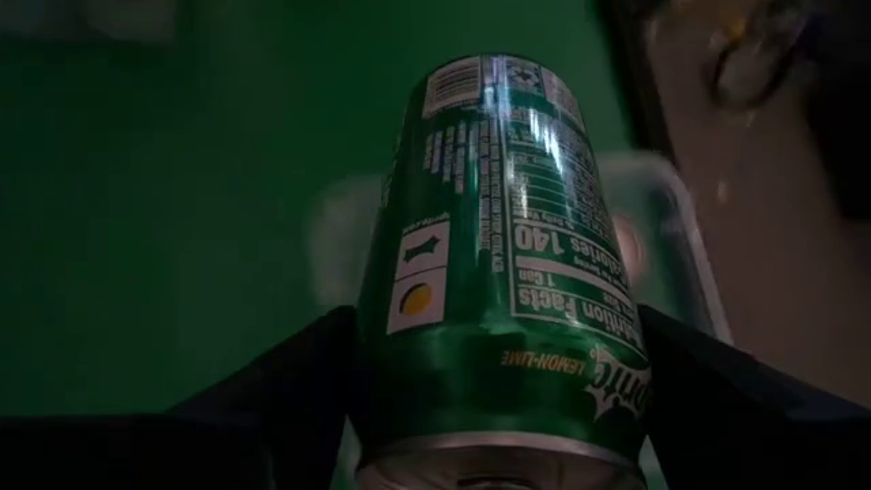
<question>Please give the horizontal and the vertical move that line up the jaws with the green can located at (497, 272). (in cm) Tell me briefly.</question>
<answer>Move the gripper 0.0 centimeters right and 2.3 centimeters up.</answer>
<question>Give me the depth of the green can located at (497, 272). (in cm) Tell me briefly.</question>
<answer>The green can located at (497, 272) sits about 8.1 centimeters away.</answer>
